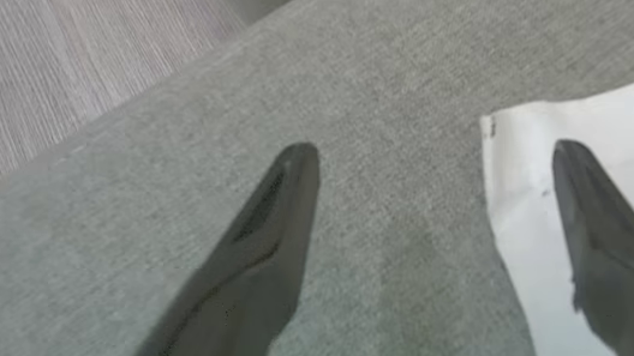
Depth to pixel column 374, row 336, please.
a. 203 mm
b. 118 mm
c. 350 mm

b. 118 mm

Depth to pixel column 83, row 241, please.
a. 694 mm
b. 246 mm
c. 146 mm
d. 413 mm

c. 146 mm

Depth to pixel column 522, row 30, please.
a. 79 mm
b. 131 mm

b. 131 mm

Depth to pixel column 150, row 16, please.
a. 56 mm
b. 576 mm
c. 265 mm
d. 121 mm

b. 576 mm

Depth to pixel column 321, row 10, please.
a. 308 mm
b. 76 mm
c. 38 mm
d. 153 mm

d. 153 mm

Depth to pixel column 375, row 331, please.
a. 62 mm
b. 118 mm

b. 118 mm

